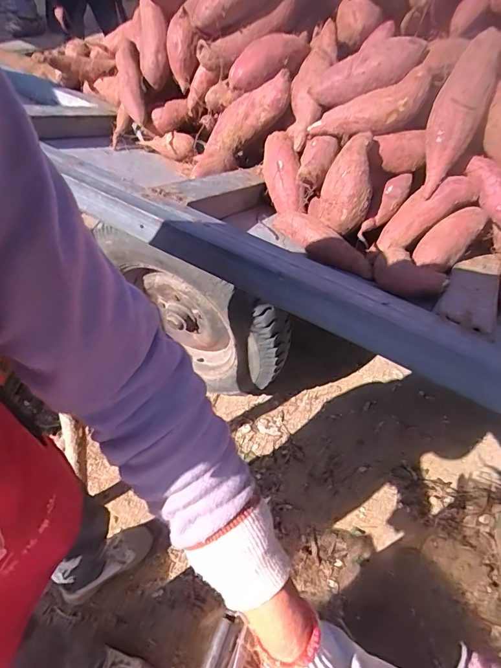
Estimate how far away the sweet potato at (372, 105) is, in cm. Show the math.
Edges: (307, 134), (431, 72)
Real size ≈ 18.6 cm
Apparent size = √((431 − 307)² + (134 − 72)²) = 139 px
Focal length ≈ 410 px
Distance from the camera = focal length × real size / apparent size = 410 × 18.6 / 139 = 54.9 cm
